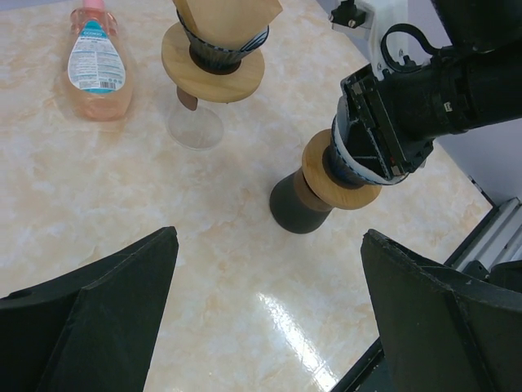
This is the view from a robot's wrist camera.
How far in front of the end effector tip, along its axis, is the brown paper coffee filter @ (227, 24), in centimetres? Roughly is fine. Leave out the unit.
23
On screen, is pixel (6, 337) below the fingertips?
yes
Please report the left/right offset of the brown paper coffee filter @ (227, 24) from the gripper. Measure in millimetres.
38 to the left
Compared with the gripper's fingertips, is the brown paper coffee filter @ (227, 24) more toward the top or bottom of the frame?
top
